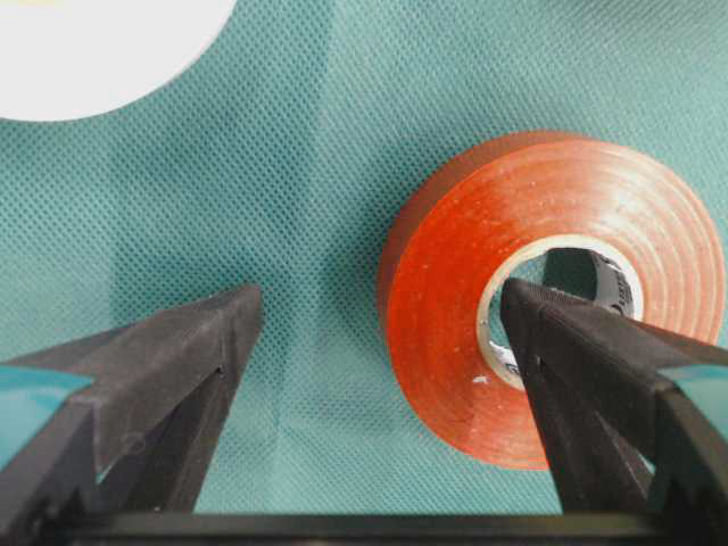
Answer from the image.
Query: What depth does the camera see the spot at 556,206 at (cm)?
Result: 14.5
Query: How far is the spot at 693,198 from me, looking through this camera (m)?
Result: 0.148
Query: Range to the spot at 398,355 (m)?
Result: 0.150
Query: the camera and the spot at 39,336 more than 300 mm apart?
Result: No
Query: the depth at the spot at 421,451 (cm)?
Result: 18.2
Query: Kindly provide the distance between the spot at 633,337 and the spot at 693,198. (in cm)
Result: 4.8
